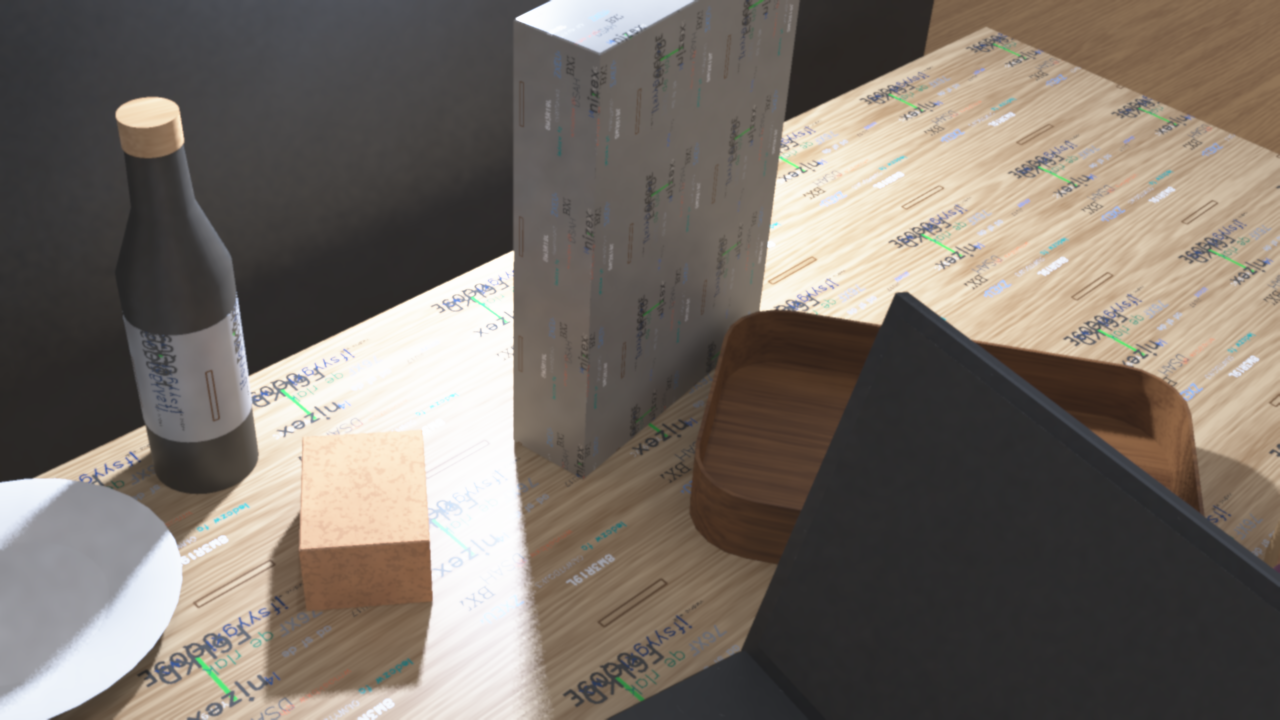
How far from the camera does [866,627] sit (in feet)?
2.32

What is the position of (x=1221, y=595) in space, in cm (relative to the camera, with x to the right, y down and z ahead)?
(21.9, 8.9, 56.6)

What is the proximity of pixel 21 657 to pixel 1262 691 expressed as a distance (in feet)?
1.90

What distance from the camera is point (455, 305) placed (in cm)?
101.5

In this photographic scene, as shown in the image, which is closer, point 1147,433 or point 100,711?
point 100,711

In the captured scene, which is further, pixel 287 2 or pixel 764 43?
pixel 287 2

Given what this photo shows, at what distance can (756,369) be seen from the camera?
97.3cm

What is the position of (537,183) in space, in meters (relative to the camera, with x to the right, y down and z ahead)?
(-0.054, -0.092, 0.786)

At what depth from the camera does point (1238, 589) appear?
56.0 centimetres

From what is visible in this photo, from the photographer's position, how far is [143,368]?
0.81 meters

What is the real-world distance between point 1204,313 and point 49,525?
0.77 meters

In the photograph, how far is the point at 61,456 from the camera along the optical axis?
95.9cm

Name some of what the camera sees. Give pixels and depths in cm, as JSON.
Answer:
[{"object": "bottle", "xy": [181, 313], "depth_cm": 78.3}]

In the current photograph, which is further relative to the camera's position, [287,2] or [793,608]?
[287,2]

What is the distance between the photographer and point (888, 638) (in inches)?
27.48

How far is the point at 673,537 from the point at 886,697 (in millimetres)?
189

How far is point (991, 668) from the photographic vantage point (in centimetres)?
65.3

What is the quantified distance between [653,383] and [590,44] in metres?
0.25
